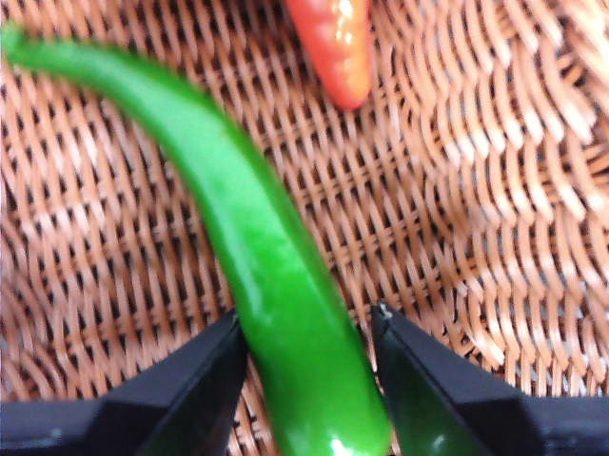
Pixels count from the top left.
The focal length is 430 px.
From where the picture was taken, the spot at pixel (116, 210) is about 15 cm away.
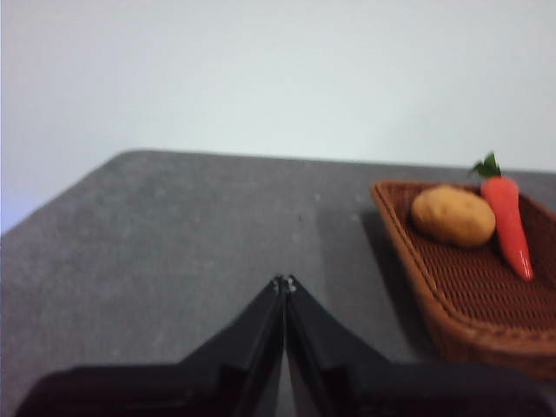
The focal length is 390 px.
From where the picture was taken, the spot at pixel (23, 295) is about 35 cm away.
